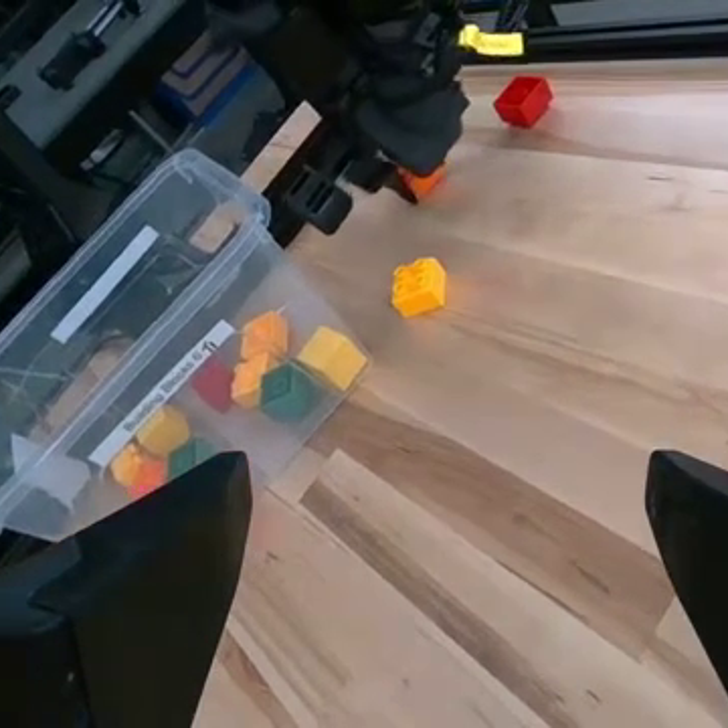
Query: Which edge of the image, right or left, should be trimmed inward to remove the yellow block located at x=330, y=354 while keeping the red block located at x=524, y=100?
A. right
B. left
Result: B
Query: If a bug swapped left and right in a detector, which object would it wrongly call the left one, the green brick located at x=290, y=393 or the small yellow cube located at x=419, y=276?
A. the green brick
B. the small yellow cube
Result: B
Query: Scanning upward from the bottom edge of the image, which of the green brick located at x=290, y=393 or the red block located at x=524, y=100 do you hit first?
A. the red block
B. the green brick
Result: B
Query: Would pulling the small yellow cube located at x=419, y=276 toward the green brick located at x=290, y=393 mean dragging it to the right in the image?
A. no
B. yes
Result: A
